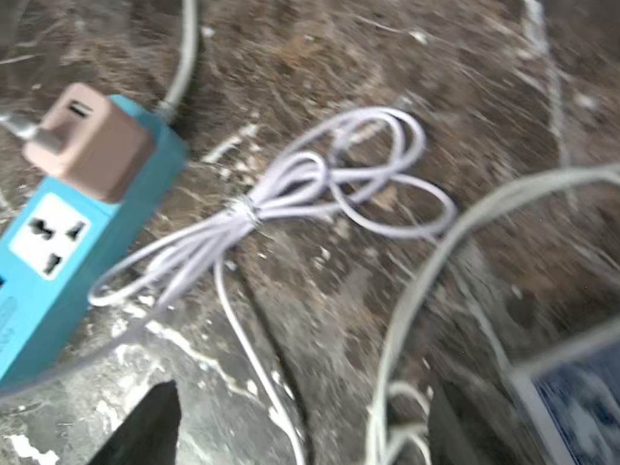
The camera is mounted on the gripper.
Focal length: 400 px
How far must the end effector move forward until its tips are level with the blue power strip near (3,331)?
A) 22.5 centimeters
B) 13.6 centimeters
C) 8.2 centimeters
C
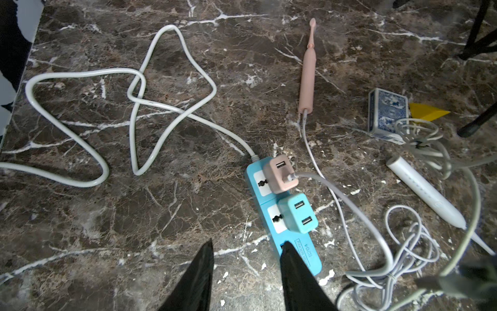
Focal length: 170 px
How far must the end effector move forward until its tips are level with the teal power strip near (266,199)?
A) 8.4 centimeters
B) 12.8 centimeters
B
